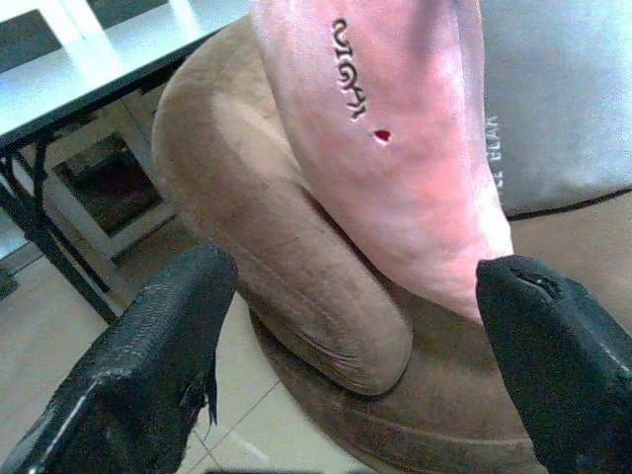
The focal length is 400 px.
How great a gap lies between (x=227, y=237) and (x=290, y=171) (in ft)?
0.378

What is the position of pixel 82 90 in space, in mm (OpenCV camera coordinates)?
(-382, -234, 635)

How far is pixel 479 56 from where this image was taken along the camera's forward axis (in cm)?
25.9

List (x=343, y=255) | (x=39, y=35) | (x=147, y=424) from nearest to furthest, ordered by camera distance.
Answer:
1. (x=147, y=424)
2. (x=343, y=255)
3. (x=39, y=35)

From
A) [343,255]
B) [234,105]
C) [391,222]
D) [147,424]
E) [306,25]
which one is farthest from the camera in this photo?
[234,105]

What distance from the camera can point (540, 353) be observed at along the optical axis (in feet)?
0.243

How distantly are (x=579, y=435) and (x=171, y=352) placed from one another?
67 mm

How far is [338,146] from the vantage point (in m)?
0.299

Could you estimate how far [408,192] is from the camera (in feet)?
0.983

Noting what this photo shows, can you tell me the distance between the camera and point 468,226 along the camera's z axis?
12.62 inches

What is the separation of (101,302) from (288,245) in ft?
1.745

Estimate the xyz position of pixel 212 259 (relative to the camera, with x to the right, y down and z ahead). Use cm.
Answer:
(-2.3, 0.5, 8.7)

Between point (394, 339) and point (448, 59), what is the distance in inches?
11.67

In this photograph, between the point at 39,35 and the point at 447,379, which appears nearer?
the point at 447,379

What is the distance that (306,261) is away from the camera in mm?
400

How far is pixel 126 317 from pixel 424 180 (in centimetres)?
25.3

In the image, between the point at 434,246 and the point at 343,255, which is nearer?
the point at 434,246

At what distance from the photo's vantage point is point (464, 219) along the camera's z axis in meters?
0.315

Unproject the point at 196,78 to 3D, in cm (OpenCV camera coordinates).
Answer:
(-17.4, -21.9, 55.3)

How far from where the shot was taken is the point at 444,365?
0.510m

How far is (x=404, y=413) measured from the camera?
0.501 m

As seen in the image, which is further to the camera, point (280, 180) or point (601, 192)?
point (601, 192)
